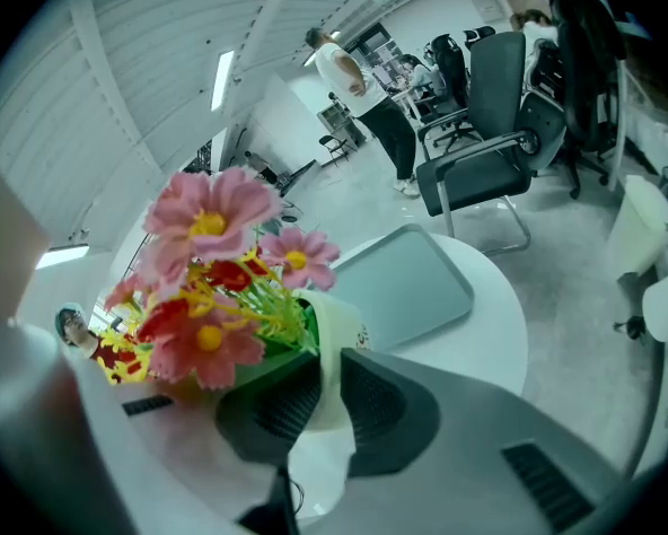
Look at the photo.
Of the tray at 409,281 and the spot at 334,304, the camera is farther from the tray at 409,281.
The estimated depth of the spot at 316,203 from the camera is 2951 millimetres.
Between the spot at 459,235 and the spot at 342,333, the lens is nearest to the spot at 342,333.
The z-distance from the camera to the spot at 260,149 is 4313 millimetres.
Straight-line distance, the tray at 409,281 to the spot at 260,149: 5902 millimetres.
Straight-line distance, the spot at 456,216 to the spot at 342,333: 1374 millimetres.
